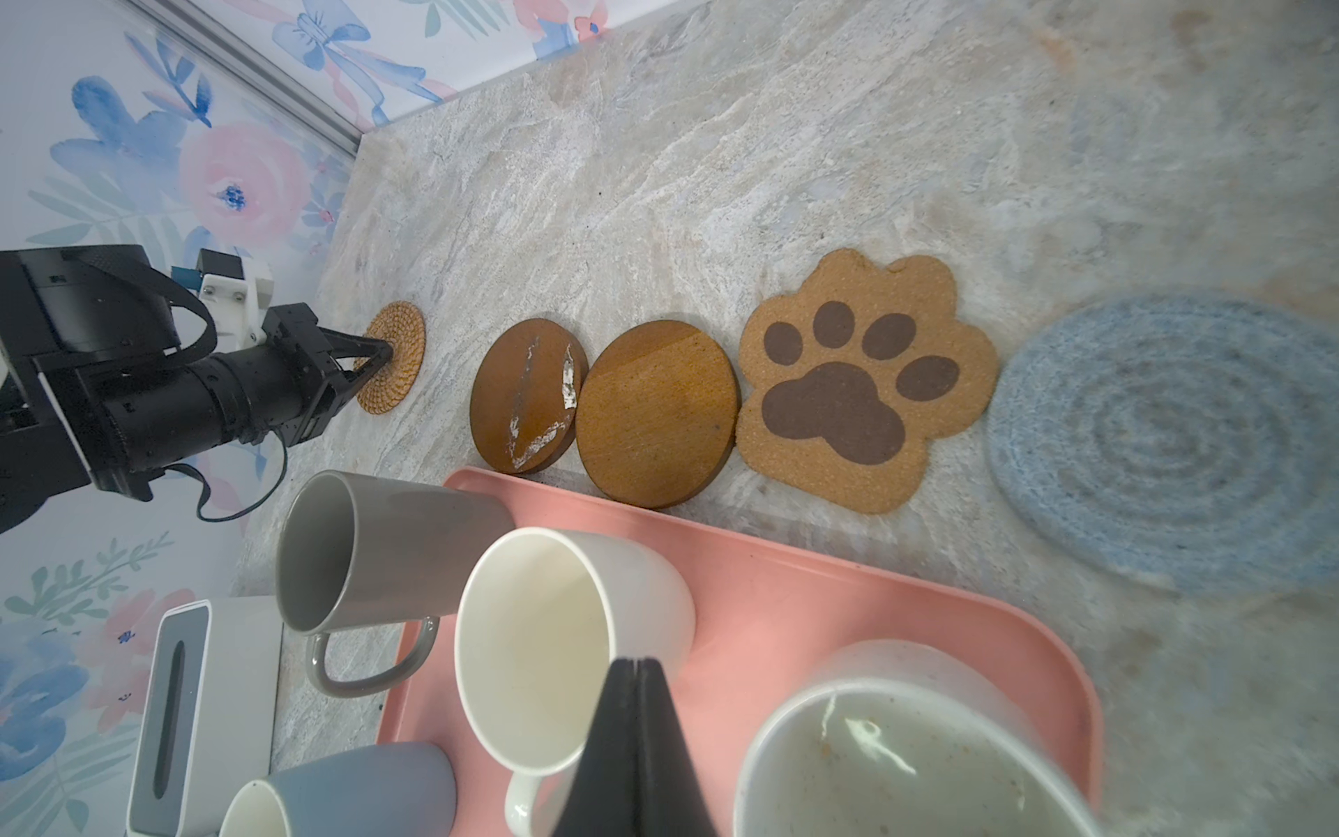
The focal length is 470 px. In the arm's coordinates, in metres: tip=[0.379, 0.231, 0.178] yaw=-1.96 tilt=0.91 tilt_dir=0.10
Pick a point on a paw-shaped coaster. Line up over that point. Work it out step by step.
Paw-shaped coaster: pixel (872, 376)
Where the gripper would land: (799, 621)
Gap right in the image ≈ 0.047 m
Gap up in the image ≈ 0.107 m
Image right, in the arm's axes = (cos(yaw), sin(yaw)) = (cos(-1.96), sin(-1.96)) = (-0.379, -0.925)
Image up, in the arm's axes = (-sin(yaw), cos(yaw)) = (0.925, -0.379)
Move = gap right × image right + gap up × image up = 0.047 × (-0.379, -0.925) + 0.107 × (0.925, -0.379) = (0.081, -0.084) m
Goal = tip + move = (0.379, 0.231) + (0.081, -0.084) = (0.460, 0.147) m
Length of the move = √(0.081² + (-0.084)²) = 0.117 m
Already lined up (within 0.02 m)? 0.117 ≥ 0.02, so no
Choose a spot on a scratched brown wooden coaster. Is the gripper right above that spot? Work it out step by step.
Scratched brown wooden coaster: pixel (657, 408)
Where the gripper would land: (799, 621)
Gap right in the image ≈ -0.069 m
Gap up in the image ≈ 0.110 m
Image right, in the arm's axes = (cos(yaw), sin(yaw)) = (cos(-1.96), sin(-1.96)) = (-0.379, -0.925)
Image up, in the arm's axes = (-sin(yaw), cos(yaw)) = (0.925, -0.379)
Move = gap right × image right + gap up × image up = -0.069 × (-0.379, -0.925) + 0.110 × (0.925, -0.379) = (0.128, 0.022) m
Goal = tip + move = (0.379, 0.231) + (0.128, 0.022) = (0.507, 0.253) m
Length of the move = √(0.128² + 0.022²) = 0.130 m
Lined up (within 0.02 m)? 0.130 ≥ 0.02, so no
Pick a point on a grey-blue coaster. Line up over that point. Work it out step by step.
Grey-blue coaster: pixel (1164, 420)
Where the gripper would land: (799, 621)
Gap right in the image ≈ 0.140 m
Gap up in the image ≈ 0.072 m
Image right, in the arm's axes = (cos(yaw), sin(yaw)) = (cos(-1.96), sin(-1.96)) = (-0.379, -0.925)
Image up, in the arm's axes = (-sin(yaw), cos(yaw)) = (0.925, -0.379)
Move = gap right × image right + gap up × image up = 0.140 × (-0.379, -0.925) + 0.072 × (0.925, -0.379) = (0.014, -0.157) m
Goal = tip + move = (0.379, 0.231) + (0.014, -0.157) = (0.393, 0.074) m
Length of the move = √(0.014² + (-0.157)²) = 0.158 m
Already lined up (within 0.02 m)? 0.158 ≥ 0.02, so no
